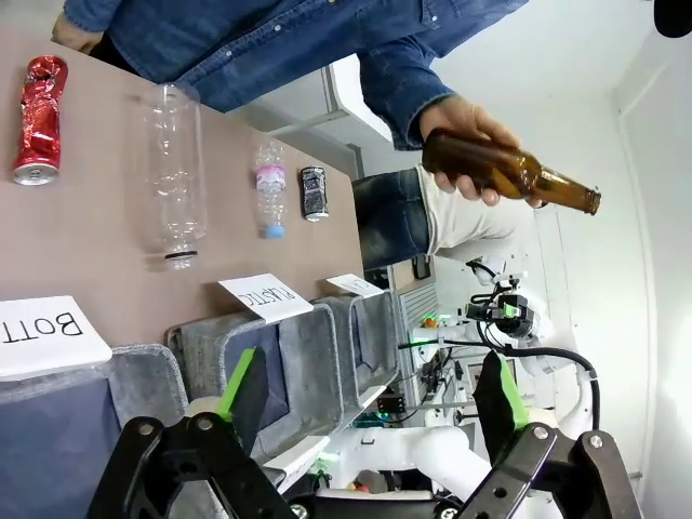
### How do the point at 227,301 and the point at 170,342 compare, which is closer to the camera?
point at 170,342

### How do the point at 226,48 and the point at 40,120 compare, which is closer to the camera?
point at 40,120

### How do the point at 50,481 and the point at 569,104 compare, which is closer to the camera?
point at 50,481

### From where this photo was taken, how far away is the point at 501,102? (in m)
2.516

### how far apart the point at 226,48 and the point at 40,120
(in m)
0.266

